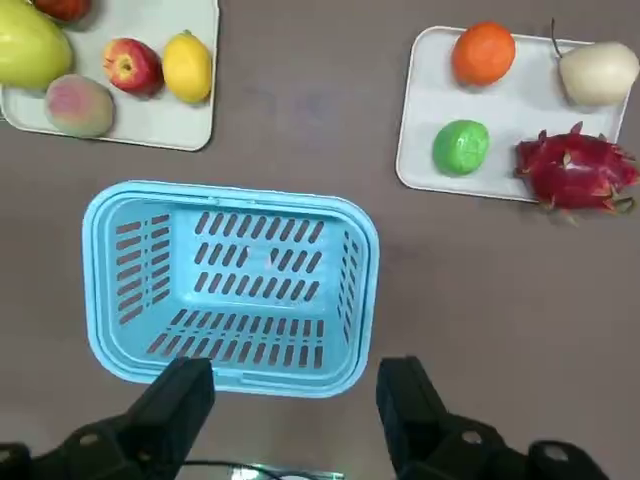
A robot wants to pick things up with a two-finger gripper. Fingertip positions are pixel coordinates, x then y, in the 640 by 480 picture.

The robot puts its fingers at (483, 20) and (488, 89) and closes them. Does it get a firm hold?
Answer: Yes

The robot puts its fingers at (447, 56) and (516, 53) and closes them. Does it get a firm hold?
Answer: Yes

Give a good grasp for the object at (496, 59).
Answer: [[463, 25], [499, 86]]

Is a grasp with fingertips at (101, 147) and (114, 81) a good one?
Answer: No

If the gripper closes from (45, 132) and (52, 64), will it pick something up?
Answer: No

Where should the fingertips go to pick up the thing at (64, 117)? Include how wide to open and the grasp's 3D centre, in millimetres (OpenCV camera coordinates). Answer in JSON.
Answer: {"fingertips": [[75, 140], [84, 73]], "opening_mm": 90, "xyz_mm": [-329, -186, 520]}

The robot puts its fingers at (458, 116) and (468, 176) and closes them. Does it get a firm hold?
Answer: Yes

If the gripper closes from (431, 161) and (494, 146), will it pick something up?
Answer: Yes

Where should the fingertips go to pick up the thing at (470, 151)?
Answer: [[458, 112], [461, 181]]

